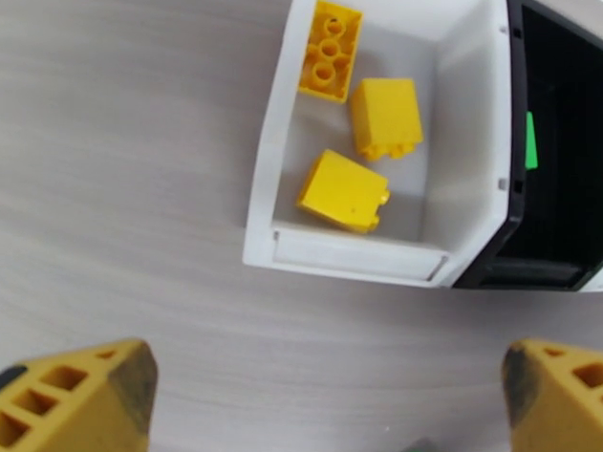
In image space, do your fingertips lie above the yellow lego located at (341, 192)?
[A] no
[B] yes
[A]

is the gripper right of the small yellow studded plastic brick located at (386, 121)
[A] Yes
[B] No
[B]

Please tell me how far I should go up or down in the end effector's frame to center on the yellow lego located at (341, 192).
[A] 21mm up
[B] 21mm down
[B]

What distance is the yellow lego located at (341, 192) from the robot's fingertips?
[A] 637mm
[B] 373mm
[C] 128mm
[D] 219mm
[C]

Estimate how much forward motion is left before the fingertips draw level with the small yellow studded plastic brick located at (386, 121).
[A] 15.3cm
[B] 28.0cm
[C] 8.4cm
[A]

